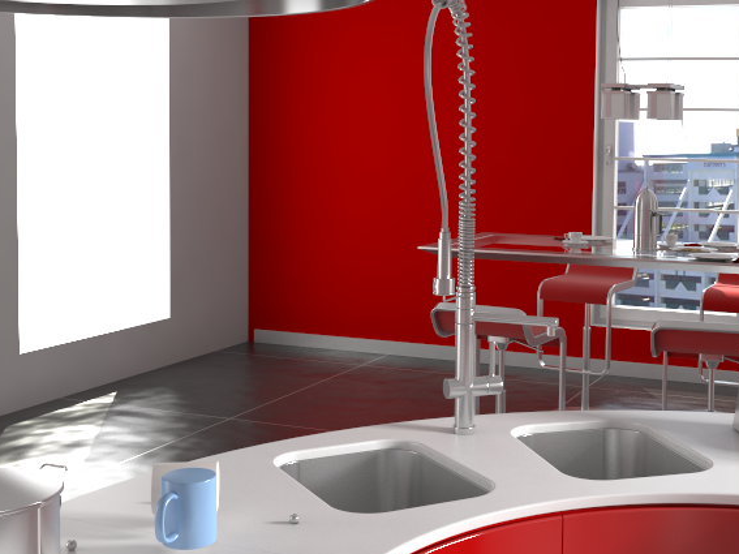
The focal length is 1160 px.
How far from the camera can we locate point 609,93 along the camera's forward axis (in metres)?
4.90

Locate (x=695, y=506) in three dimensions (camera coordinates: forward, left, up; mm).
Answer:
(2063, -586, -414)

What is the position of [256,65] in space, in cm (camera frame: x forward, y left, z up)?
(807, 78, 147)

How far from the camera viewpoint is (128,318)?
748 cm

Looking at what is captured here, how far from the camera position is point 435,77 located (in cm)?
748

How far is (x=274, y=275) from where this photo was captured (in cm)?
819

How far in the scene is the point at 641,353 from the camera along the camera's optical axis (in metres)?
7.07

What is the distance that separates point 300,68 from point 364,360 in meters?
2.04

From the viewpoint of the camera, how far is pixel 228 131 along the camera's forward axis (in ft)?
26.1

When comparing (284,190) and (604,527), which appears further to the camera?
(284,190)

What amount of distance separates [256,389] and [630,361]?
2.29 metres

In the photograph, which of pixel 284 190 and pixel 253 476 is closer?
pixel 253 476

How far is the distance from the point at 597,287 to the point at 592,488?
3822 mm

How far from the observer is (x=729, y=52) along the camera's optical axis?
6.74 m

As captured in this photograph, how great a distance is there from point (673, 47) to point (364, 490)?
518 cm

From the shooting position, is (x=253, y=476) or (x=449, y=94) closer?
(x=253, y=476)

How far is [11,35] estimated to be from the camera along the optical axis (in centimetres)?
612

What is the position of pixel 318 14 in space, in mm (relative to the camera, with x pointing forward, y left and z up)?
(7810, 344, 1774)

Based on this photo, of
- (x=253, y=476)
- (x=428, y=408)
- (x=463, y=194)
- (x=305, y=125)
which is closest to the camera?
(x=253, y=476)

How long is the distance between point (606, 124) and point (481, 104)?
82 cm

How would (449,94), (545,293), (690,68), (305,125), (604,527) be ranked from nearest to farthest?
(604,527), (545,293), (690,68), (449,94), (305,125)

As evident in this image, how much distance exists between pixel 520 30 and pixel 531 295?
1.68 m

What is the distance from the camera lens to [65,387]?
6.70m
